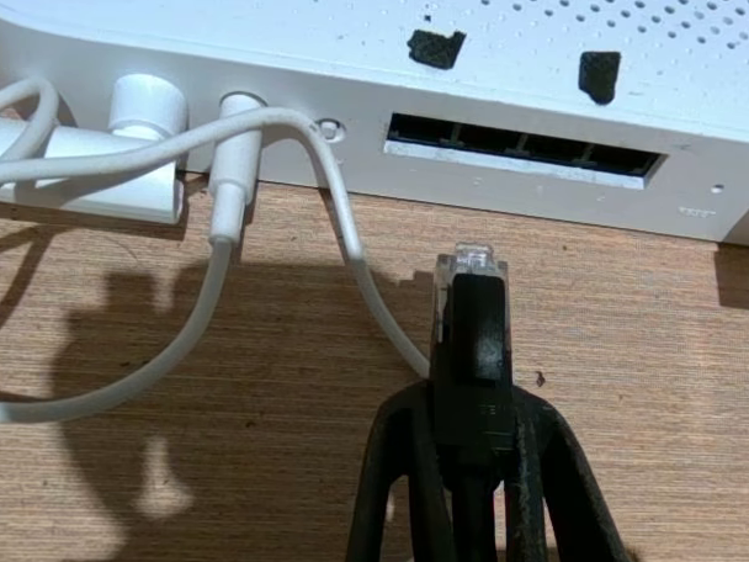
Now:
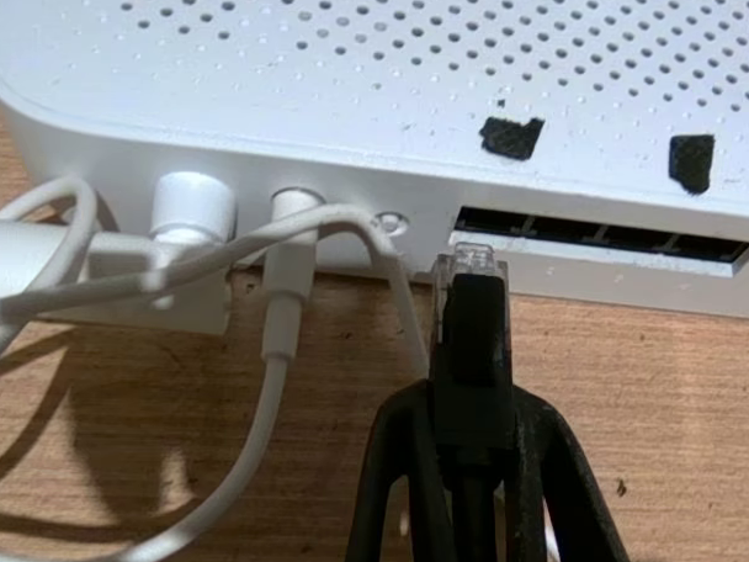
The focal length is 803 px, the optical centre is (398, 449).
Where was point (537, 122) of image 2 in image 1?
[460, 35]
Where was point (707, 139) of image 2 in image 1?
[614, 56]
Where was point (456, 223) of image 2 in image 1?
[389, 132]
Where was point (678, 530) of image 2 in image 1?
[591, 418]
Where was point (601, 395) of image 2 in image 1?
[525, 298]
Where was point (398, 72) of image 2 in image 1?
out of view
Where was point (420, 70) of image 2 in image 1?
out of view
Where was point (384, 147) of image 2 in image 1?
[321, 53]
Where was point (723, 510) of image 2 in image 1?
[633, 402]
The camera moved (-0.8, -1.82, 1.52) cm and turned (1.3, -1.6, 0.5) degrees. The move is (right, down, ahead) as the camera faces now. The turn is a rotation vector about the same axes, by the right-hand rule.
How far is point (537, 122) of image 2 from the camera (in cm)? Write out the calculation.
Same point in image 1: (460, 35)
Lens distortion: small
With the camera's turn undone = (460, 35) rotated by (-1.3, 1.6, -0.5) degrees = (478, 56)
Disparity in y = 56 - 122 = -66 px
Pixels from centre = 56 - 449 = -393 px
Depth = (focal length × move down - pixels from centre × move ahead) / disparity = (803 × (-1.82) - (-393) × 1.52) / (-66) = (-1461.46 - (-597.36)) / (-66) = -864.1 / (-66) = 13.1 cm
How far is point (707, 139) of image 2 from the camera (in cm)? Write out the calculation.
Same point in image 1: (614, 56)
Lens distortion: small
With the camera's turn undone = (614, 56) rotated by (-1.3, 1.6, -0.5) degrees = (632, 73)
Disparity in x = 632 - 707 = -75 px
Pixels from centre = 632 - 398 = 234 px
Depth = (focal length × move right - pixels from centre × move ahead) / disparity = (803 × (-0.8) - 234 × 1.52) / (-75) = (-642.4 - 355.68) / (-75) = -998.08 / (-75) = 13.3 cm
